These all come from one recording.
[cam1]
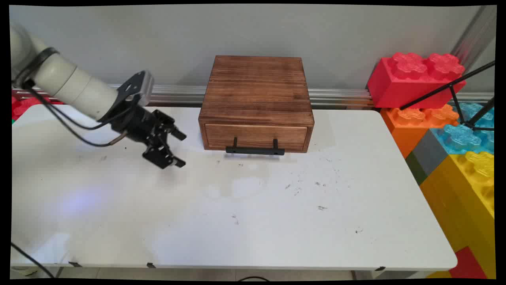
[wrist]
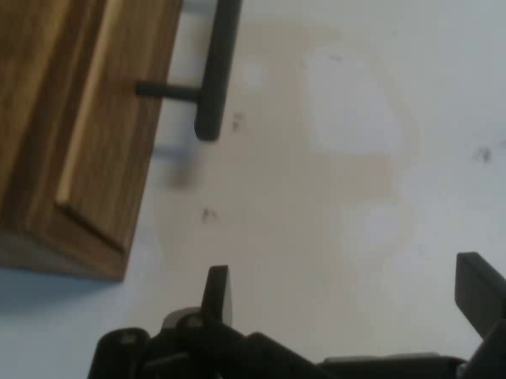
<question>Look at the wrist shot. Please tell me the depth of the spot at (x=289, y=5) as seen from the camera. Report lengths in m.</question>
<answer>roughly 0.416 meters</answer>
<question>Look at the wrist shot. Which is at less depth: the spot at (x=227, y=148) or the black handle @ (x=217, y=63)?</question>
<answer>the black handle @ (x=217, y=63)</answer>
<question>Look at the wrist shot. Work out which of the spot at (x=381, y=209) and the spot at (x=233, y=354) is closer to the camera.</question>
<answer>the spot at (x=233, y=354)</answer>
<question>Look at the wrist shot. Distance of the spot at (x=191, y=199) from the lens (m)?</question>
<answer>roughly 0.362 meters</answer>
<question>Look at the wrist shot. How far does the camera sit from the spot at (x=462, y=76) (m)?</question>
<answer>roughly 0.390 meters</answer>
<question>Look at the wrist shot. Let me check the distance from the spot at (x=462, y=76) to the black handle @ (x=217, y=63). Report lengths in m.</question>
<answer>roughly 0.196 meters</answer>
